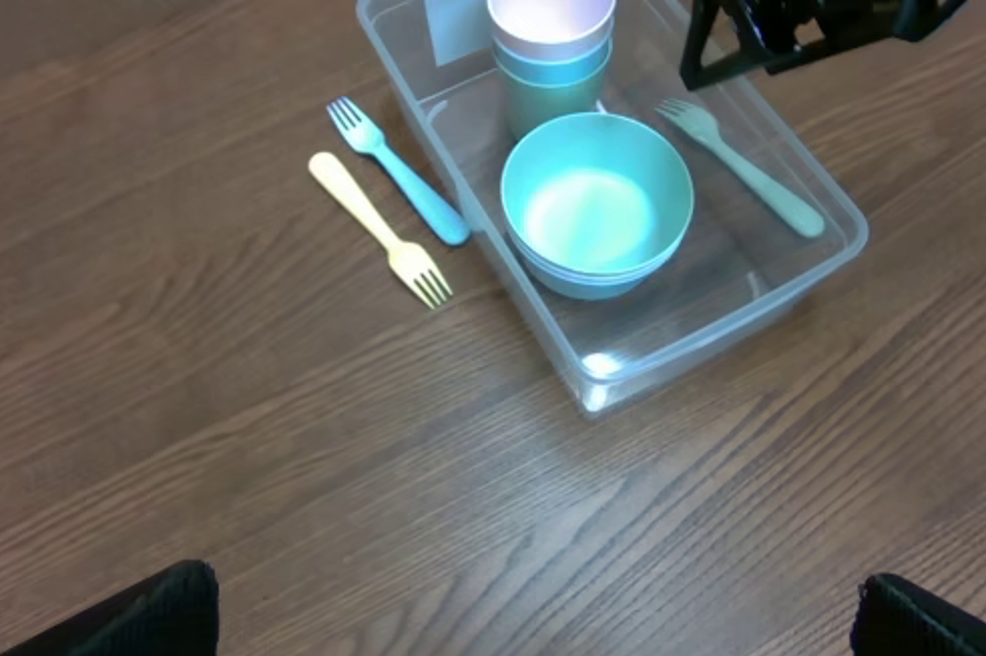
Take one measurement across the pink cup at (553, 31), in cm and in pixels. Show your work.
Physical span ≈ 6.8 cm
Endpoints: (495, 31), (609, 31)
Span in the image = 609 - 495 = 114 px
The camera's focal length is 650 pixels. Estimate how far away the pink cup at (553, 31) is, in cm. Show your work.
Distance from the camera = focal length · physical span / span in the image = 650 · 6.8 / 114 = 38.8 cm
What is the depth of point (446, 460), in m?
0.41
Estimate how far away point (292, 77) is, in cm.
52.9
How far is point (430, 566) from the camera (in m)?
0.39
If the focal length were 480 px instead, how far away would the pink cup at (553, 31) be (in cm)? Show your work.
Distance from the camera = focal length · physical span / span in the image = 480 · 6.8 / 114 = 28.6 cm
